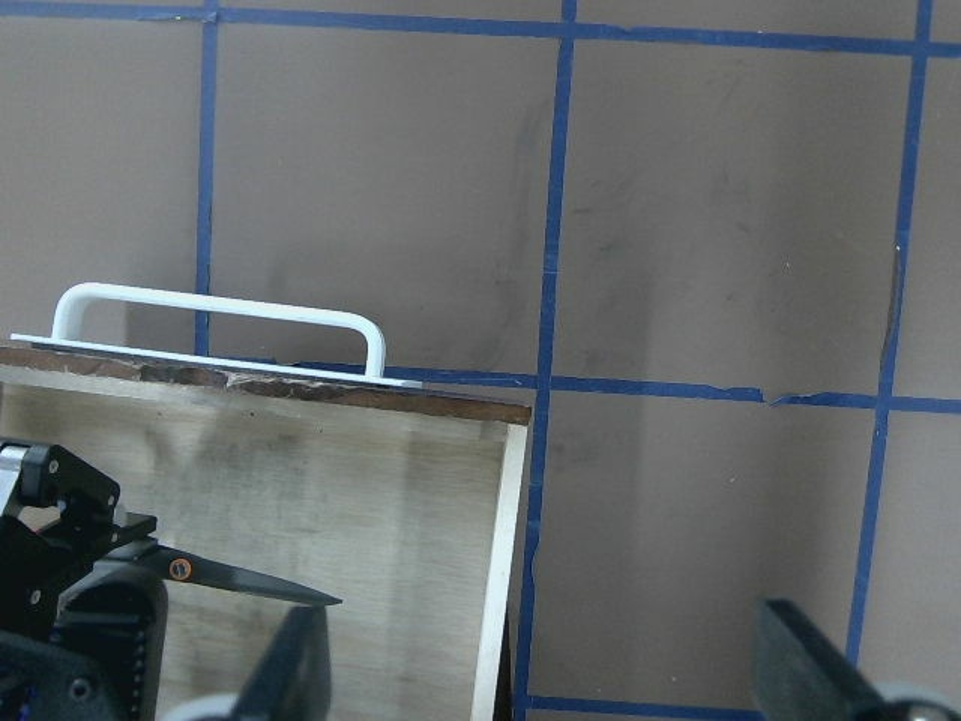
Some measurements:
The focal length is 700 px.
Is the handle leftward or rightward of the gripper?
left

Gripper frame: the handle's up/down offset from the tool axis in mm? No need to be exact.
66 millimetres up

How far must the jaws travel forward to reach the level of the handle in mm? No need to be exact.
~190 millimetres

